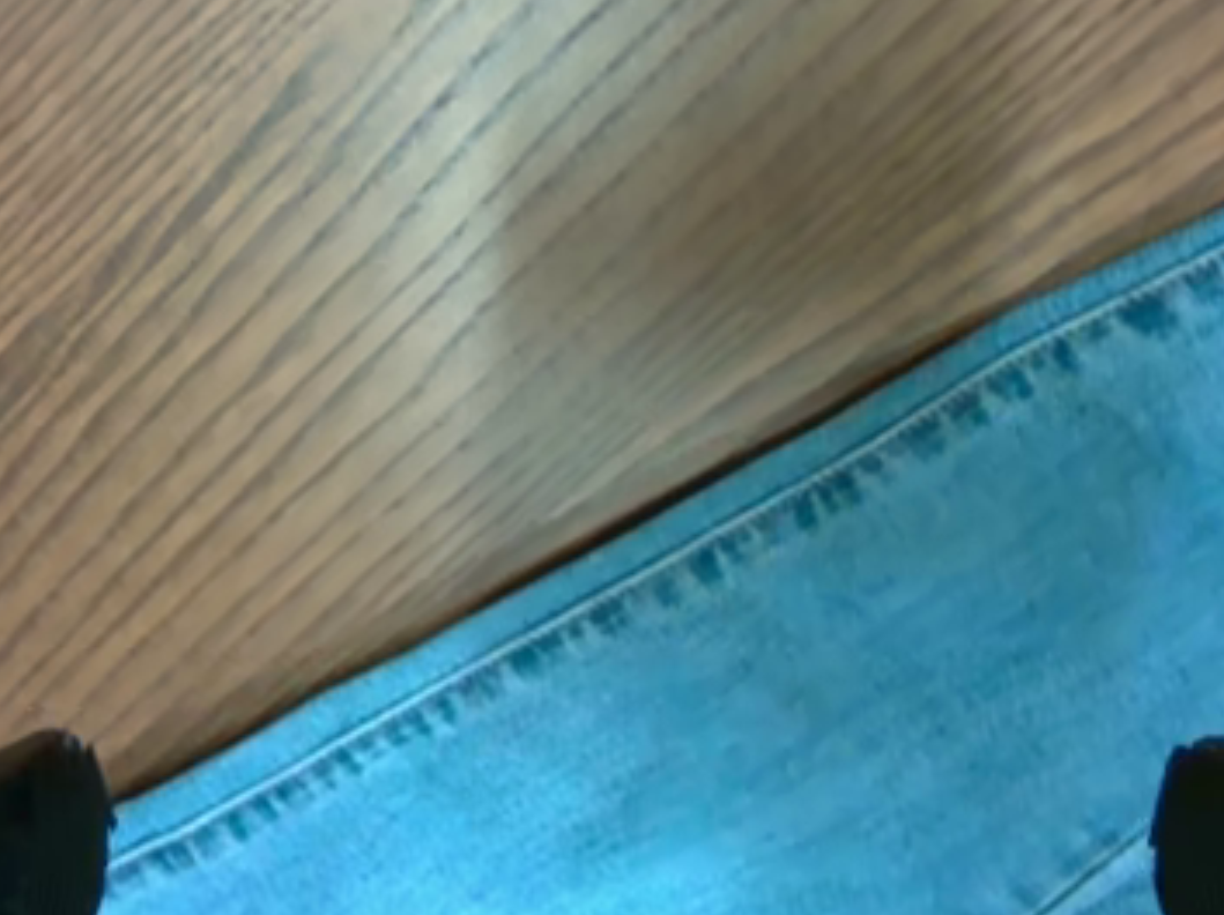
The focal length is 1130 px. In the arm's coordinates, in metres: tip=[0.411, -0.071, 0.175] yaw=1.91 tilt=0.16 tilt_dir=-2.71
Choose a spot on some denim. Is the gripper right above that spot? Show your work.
Denim: at (757, 774)
Going straight down, the gripper lands at: (644, 327)
Error right in the image ≈ 0.031 m
Error up in the image ≈ -0.121 m
Image right, in the arm's axes = (cos(yaw), sin(yaw)) = (cos(1.91), sin(1.91)) = (-0.333, 0.943)
Image up, in the arm's axes = (-sin(yaw), cos(yaw)) = (-0.943, -0.333)
Move = error right × image right + error up × image up = 0.031 × (-0.333, 0.943) + (-0.121) × (-0.943, -0.333) = (0.104, 0.070) m
Target = tip + move = (0.411, -0.071) + (0.104, 0.070) = (0.515, -0.001) m
Length of the move = √(0.104² + 0.070²) = 0.125 m
Lined up (within 0.02 m)? 0.125 ≥ 0.02, so no
